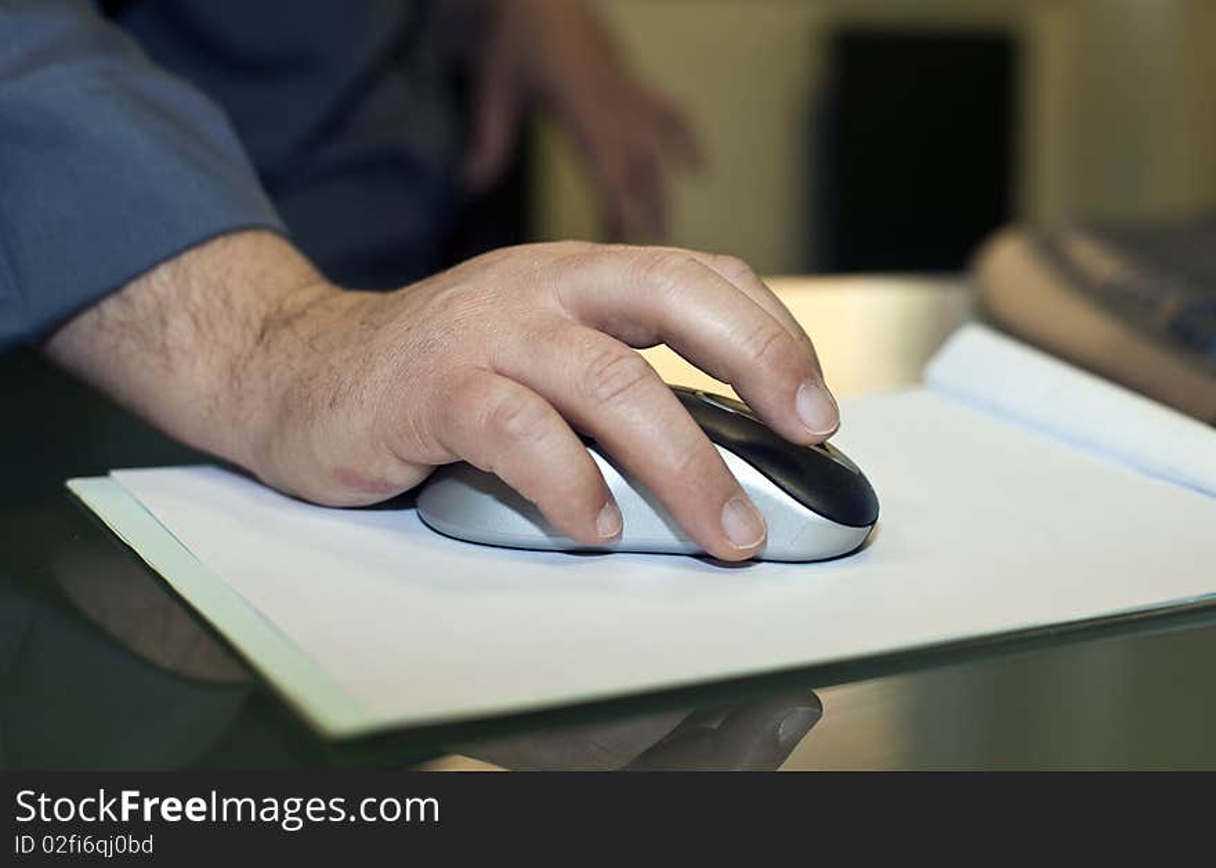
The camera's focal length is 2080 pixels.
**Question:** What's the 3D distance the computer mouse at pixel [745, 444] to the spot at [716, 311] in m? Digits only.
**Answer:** 0.034

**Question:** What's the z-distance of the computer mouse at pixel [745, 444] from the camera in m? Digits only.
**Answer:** 0.520

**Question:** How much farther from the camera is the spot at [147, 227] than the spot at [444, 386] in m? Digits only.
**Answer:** 0.091

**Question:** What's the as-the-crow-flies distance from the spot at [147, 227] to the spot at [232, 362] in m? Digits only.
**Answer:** 0.056

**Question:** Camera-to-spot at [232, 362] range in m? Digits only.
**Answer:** 0.586

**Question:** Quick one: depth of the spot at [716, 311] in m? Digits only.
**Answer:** 0.518

